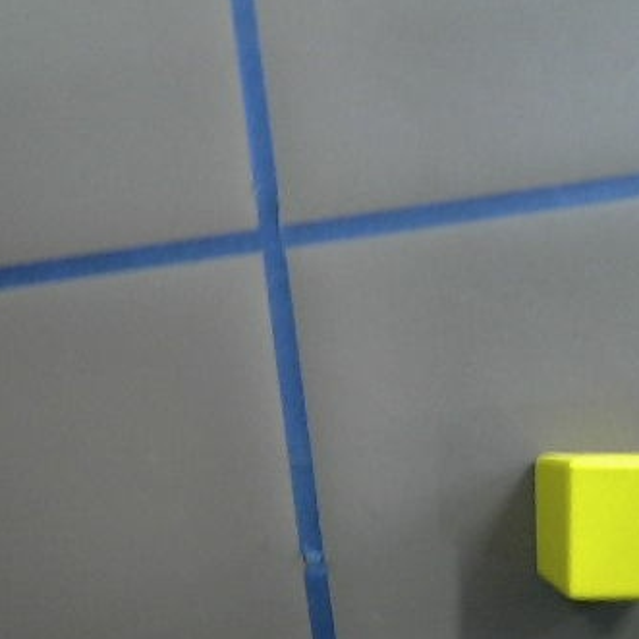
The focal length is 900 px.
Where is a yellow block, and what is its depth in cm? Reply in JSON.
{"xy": [620, 516], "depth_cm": 31.9}
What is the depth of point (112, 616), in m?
0.38
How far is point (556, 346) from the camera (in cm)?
37.0
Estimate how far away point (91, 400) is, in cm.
38.0
